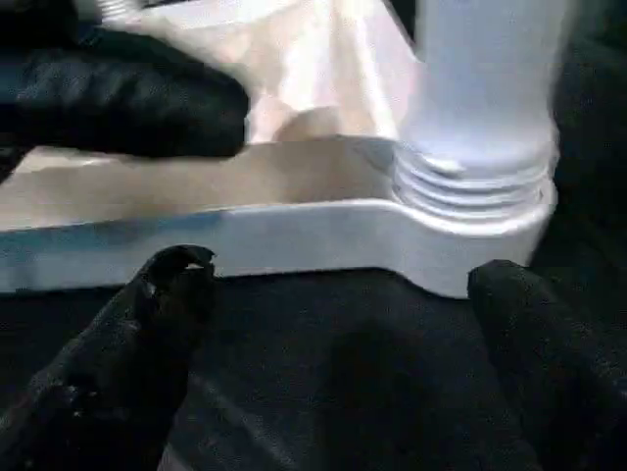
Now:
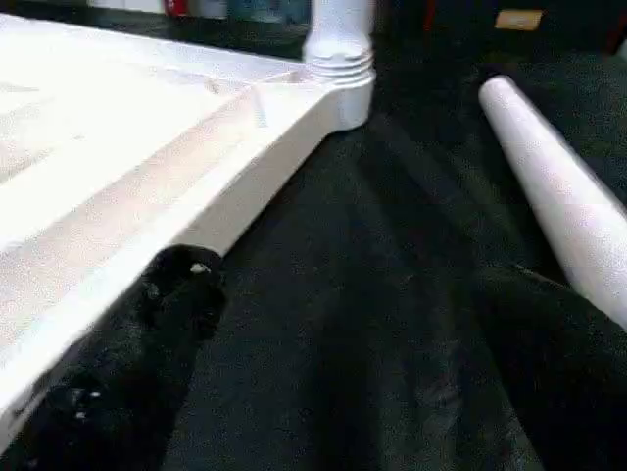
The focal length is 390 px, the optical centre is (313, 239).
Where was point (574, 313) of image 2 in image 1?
on the gripper
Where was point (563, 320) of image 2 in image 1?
on the gripper
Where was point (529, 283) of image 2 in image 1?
on the gripper
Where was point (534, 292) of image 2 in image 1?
on the gripper
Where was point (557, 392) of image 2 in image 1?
on the gripper
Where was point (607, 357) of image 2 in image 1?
on the gripper
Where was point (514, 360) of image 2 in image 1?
on the gripper
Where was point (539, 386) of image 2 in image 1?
on the gripper
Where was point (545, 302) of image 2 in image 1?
on the gripper
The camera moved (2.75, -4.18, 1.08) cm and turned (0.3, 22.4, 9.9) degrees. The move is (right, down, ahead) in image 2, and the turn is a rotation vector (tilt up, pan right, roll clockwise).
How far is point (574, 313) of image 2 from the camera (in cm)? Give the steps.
Match in image 1: it moves with the camera, so can't triangulate
Estimated depth ~ 7.0 cm
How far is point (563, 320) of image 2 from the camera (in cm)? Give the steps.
Match in image 1: it moves with the camera, so can't triangulate
Estimated depth ~ 6.9 cm
